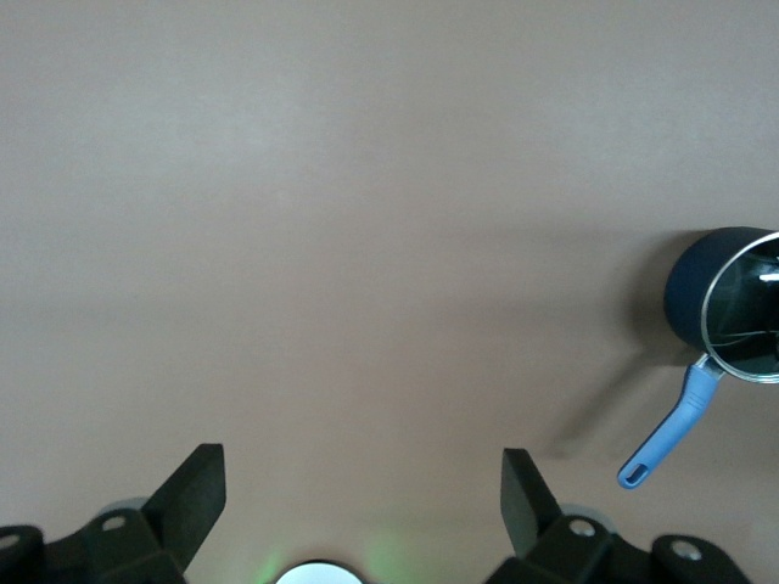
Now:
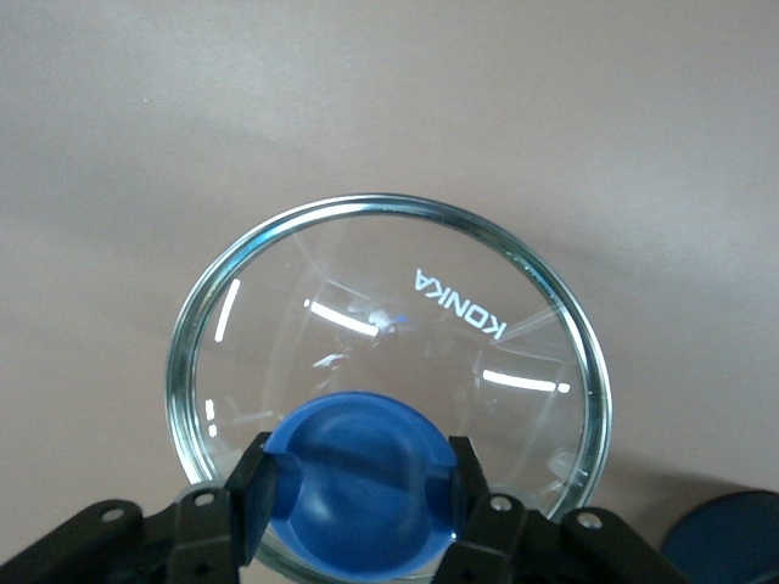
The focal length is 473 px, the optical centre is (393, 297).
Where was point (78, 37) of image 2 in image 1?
[151, 73]
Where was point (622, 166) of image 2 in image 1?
[520, 23]
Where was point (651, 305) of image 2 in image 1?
[580, 112]
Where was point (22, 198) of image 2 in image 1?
[143, 193]
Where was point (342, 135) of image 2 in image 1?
[332, 73]
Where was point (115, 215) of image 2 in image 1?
[204, 183]
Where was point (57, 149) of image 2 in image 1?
[156, 151]
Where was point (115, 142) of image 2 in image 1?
[190, 133]
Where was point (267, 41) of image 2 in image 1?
[265, 31]
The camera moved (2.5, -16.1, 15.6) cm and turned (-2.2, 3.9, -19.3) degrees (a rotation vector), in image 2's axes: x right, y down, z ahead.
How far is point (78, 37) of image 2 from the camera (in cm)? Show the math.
In image 1: (151, 73)
Lens distortion: small
Without the rotation = (151, 73) rotated by (2.2, -3.9, 19.3) degrees = (201, -35)
Parallax in x = 201 - 78 = 123 px
Pixels from centre = 201 - 393 = -192 px
Depth = (focal length * move right - pixels from centre * move ahead) / parallax = (473 * 2.5 - (-192) * 15.6) / 123 = (1182.5 - (-2995.2)) / 123 = 4177.7 / 123 = 34.0 cm
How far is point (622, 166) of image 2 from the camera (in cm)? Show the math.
In image 1: (520, 23)
Lens distortion: small
Without the rotation = (520, 23) rotated by (2.2, -3.9, 19.3) degrees = (575, 58)
Parallax in y = 58 - 166 = -108 px
Pixels from centre = 58 - 297 = -239 px
Depth = (focal length * move down - pixels from centre * move ahead) / parallax = (473 * (-16.1) - (-239) * 15.6) / (-108) = (-7615.3 - (-3728.4)) / (-108) = -3886.9 / (-108) = 36.0 cm
